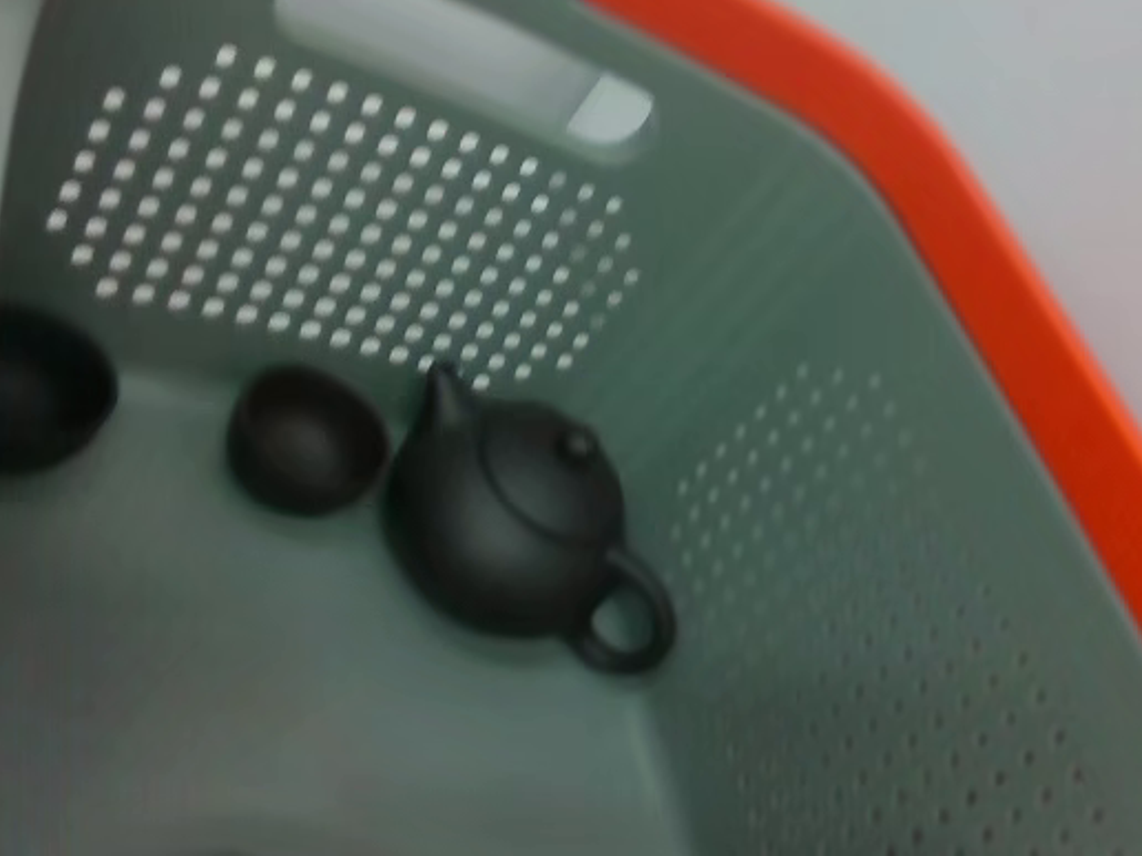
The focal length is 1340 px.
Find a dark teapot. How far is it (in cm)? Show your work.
Position in the image: (505, 507)
Edge pixels: (395, 470), (652, 572)
Size in the image = √((652 − 395)² + (572 − 470)²) = 277 px
Actual size ≈ 8.6 cm
Distance = focal length × actual size ÷ size in the image = 1340 × 8.6 ÷ 277 = 41.6 cm
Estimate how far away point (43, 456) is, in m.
0.351
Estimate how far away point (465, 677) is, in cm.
39.7
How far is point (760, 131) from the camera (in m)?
0.393
